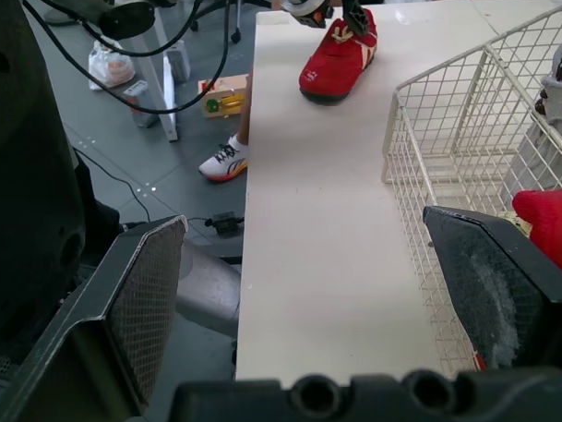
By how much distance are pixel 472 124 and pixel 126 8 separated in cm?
36.3

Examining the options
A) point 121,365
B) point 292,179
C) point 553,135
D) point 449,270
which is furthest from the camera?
point 292,179

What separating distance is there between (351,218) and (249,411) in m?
0.318

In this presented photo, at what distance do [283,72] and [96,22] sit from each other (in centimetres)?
26.6

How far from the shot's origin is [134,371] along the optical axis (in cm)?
6.6

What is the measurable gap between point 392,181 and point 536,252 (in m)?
0.309

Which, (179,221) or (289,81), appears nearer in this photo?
(179,221)

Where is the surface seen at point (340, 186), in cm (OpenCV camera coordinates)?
(6.3, -2.6, 37.8)

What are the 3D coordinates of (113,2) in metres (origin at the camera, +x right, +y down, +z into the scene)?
(-0.154, -0.192, 0.322)

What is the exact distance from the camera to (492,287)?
7.1 centimetres

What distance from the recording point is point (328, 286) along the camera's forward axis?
30.6 centimetres

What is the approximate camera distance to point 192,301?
0.482 meters

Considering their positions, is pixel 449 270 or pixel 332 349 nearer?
pixel 449 270

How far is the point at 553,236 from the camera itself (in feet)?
0.378

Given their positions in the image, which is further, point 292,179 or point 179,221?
point 292,179

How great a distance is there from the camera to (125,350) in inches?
2.52

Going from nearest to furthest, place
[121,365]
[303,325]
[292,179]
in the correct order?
[121,365] → [303,325] → [292,179]

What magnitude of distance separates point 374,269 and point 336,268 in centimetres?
3.3

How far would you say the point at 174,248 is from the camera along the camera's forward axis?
95 millimetres

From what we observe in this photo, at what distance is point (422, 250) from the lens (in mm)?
323

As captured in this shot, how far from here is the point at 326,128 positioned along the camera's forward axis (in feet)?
1.446

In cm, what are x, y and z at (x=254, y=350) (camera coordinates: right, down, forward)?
(-2.1, 10.7, 27.5)

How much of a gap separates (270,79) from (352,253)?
0.307 meters
